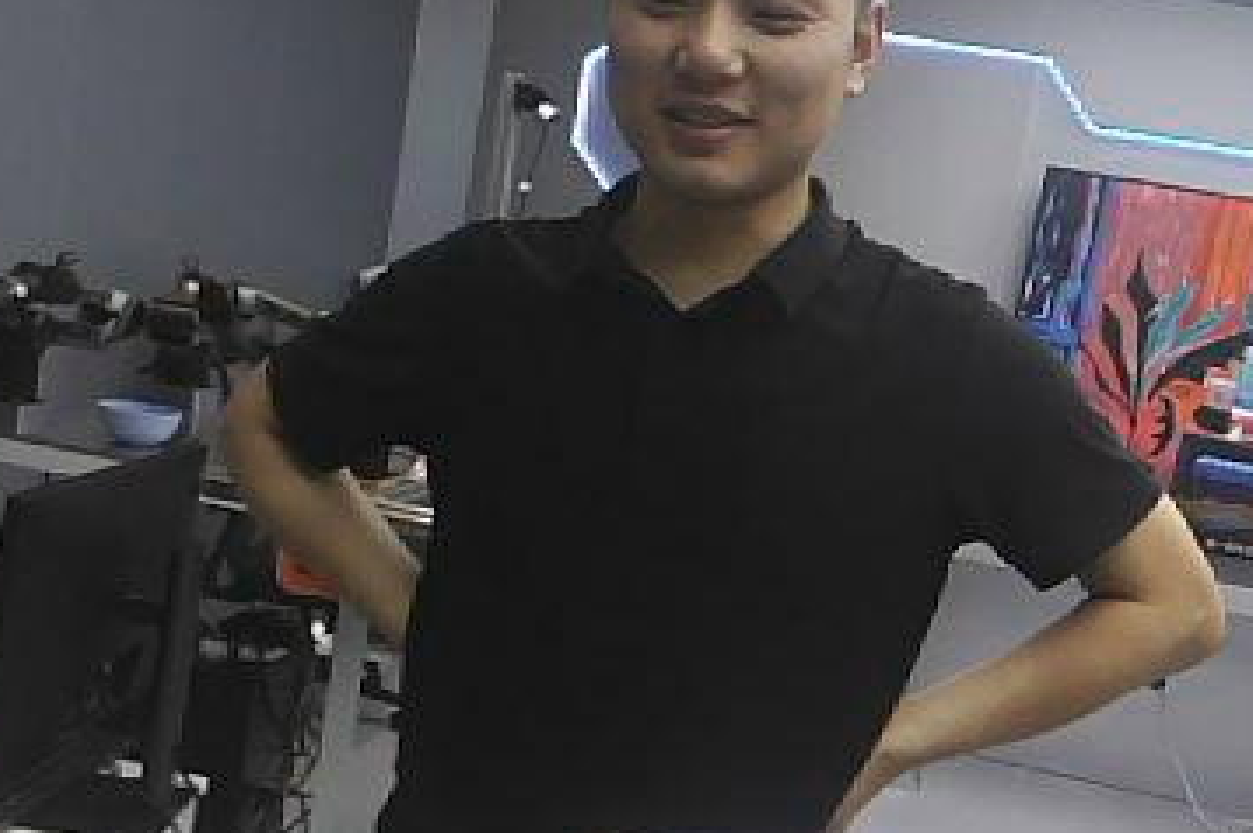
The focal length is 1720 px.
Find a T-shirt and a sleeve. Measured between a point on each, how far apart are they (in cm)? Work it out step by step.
T-shirt: pixel (705, 509), depth ≈ 119.1 cm
Sleeve: pixel (1048, 481), depth ≈ 120.3 cm
Offset in the image plane ≈ 23.9 cm
Depth offset = 120.3 - 119.1 = 1.2 cm
Total distance = √(offset in the image plane² + depth offset²) = √(23.9² + 1.2²) = 23.9 cm
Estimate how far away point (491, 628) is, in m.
1.264
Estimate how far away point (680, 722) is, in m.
1.237
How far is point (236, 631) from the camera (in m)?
2.709
